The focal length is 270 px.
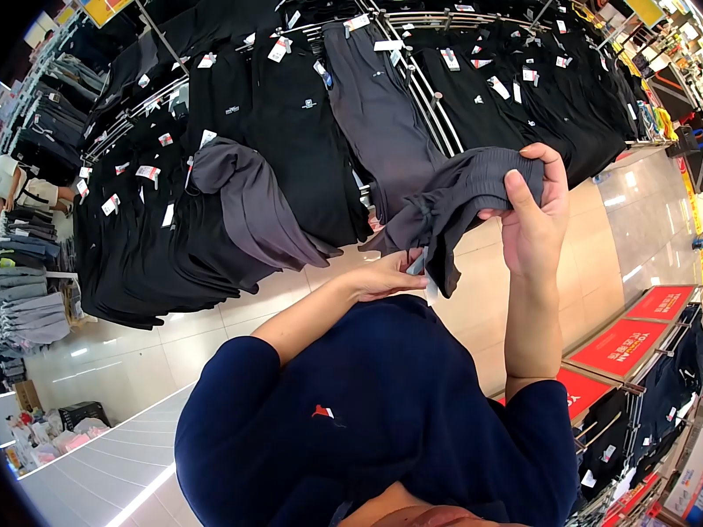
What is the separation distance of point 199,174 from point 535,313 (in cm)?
86.3

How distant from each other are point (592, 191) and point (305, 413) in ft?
7.632

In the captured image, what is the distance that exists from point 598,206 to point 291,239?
2.221 metres

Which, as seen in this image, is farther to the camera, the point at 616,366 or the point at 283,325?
the point at 616,366

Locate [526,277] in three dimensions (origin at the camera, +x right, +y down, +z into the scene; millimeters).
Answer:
(177, 15, 232)

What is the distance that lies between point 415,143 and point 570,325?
1.703m

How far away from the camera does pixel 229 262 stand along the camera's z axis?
70.3 centimetres

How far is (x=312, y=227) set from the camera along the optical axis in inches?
27.08

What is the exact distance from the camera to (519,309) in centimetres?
27.1

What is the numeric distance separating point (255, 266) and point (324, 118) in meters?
0.494

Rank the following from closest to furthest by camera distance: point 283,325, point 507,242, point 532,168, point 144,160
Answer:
point 532,168
point 507,242
point 283,325
point 144,160

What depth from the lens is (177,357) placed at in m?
1.477

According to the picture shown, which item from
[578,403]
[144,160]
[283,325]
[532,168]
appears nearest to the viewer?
[532,168]

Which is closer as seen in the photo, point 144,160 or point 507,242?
point 507,242

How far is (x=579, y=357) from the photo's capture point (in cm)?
112.8

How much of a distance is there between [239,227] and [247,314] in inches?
35.10

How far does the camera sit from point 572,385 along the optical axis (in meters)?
0.957

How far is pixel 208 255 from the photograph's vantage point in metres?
0.665

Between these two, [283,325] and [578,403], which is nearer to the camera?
[283,325]

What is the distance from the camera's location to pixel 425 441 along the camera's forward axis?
0.215 metres

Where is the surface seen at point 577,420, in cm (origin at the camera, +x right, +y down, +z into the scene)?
(98.2, 70.6, 72.1)

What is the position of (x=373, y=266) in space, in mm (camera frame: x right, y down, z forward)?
(33, 4, 412)

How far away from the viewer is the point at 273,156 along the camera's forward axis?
2.382 feet
